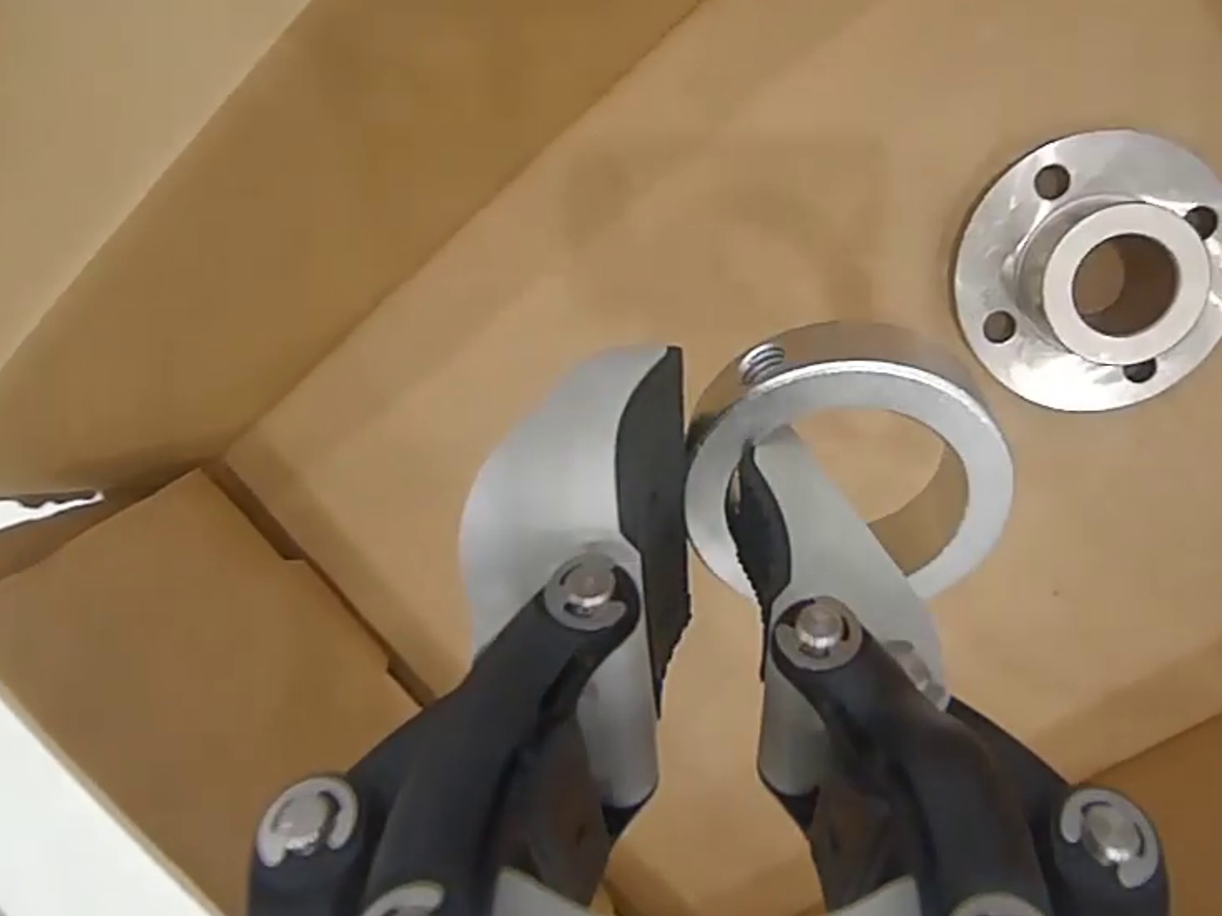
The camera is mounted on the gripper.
Operator: Ignore everything else; how wide is the silver flange at (1136, 276) in centimeters?
Robot: I'd say 5.5 cm.
